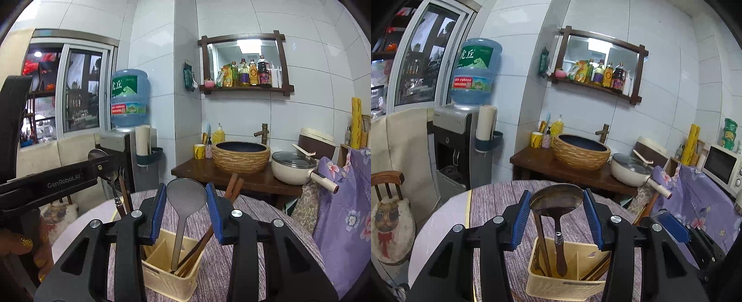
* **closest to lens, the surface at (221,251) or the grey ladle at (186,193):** grey ladle at (186,193)
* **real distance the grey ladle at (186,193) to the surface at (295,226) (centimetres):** 46
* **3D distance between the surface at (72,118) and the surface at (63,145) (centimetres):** 21
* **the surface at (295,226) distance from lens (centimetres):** 31
